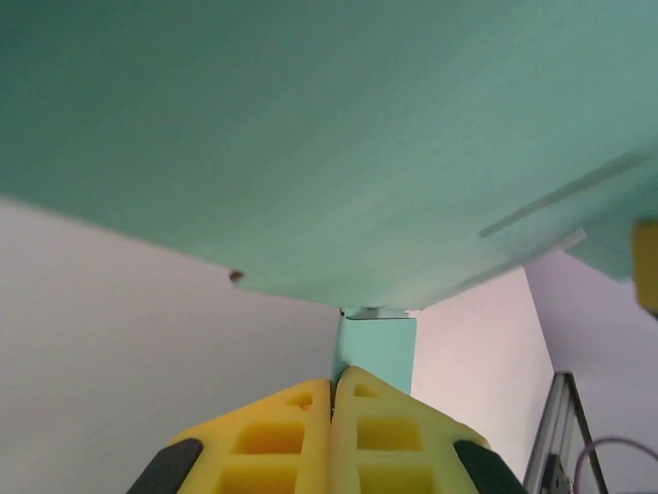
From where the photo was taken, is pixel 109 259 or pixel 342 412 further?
pixel 109 259

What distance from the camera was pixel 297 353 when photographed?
204 millimetres

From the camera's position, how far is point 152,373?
14.5 centimetres

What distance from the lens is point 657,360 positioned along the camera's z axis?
589 millimetres

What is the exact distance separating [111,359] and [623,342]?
0.719 metres

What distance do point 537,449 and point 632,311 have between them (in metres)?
0.277

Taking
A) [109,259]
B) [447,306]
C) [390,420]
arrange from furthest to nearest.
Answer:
[447,306] > [109,259] > [390,420]

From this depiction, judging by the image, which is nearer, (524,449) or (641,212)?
(641,212)

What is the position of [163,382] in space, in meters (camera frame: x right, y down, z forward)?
(-0.059, 0.050, 0.147)

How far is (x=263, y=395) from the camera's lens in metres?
0.182

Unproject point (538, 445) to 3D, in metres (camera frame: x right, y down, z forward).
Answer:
(0.262, 0.243, 0.491)

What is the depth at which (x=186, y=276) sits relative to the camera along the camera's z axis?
0.541 ft

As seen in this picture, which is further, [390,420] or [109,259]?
[109,259]

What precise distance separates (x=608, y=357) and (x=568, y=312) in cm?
8.7

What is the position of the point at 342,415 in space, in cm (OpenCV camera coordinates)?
(0.3, 2.9, 7.0)

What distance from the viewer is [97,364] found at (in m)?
0.131

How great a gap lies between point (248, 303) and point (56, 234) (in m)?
0.083

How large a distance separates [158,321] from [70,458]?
49 mm

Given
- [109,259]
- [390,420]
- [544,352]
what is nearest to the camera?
[390,420]

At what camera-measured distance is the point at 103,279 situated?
0.139 metres

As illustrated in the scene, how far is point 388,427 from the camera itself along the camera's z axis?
0.071 metres

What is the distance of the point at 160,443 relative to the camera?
141 millimetres

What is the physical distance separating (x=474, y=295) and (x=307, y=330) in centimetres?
27.1
